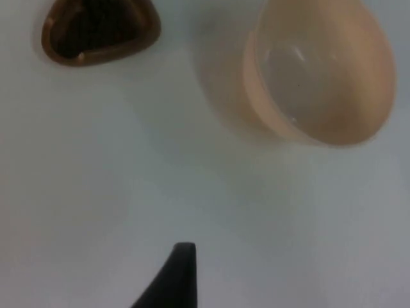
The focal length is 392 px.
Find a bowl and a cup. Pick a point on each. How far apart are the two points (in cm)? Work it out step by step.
Bowl: at (320, 71), depth ≈ 39.3 cm
Cup: at (97, 29), depth ≈ 31.3 cm
Difference in the image plane ≈ 20.0 cm
Depth difference = 39.3 − 31.3 = 8.0 cm
Straight-line distance = √(difference in the image plane² + depth difference²) = √(20.0² + 8.0²) = 21.5 cm
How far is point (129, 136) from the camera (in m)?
0.325
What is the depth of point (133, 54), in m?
0.339
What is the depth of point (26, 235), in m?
0.283
